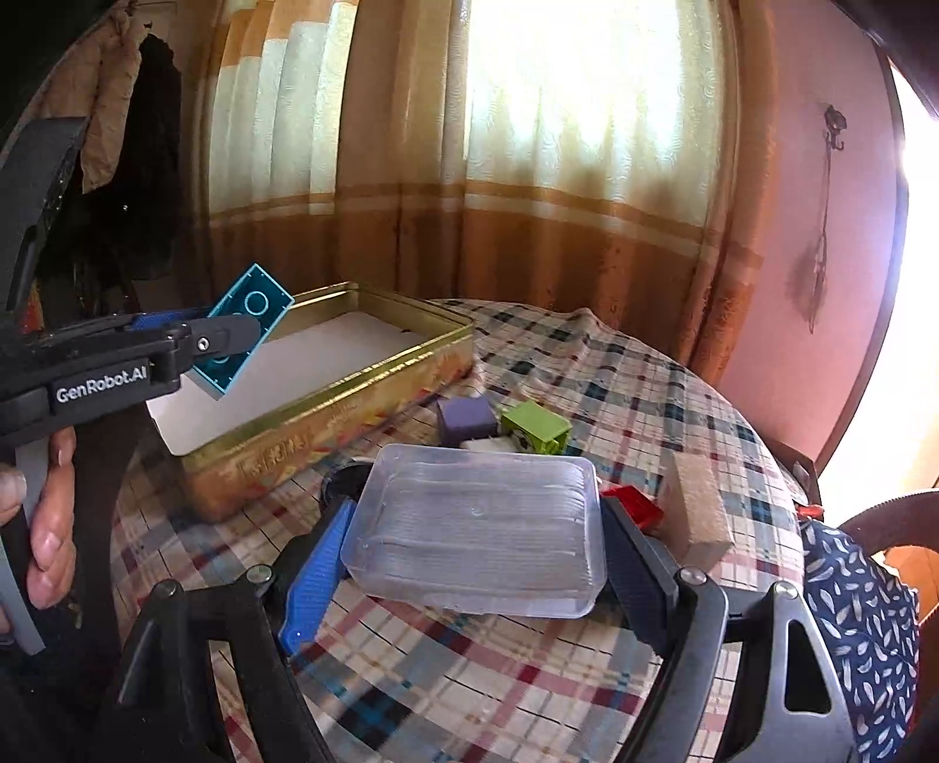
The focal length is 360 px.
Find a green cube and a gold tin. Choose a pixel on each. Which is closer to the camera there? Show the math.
Green cube: at (536, 430), depth ~ 23.5 cm
Gold tin: at (242, 465), depth ~ 17.5 cm
Depths: 17.5 < 23.5
Closer to the camera: gold tin
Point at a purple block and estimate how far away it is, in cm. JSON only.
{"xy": [464, 419], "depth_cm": 25.8}
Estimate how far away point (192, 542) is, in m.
0.151
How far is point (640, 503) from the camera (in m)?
0.190
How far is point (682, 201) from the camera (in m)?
0.537
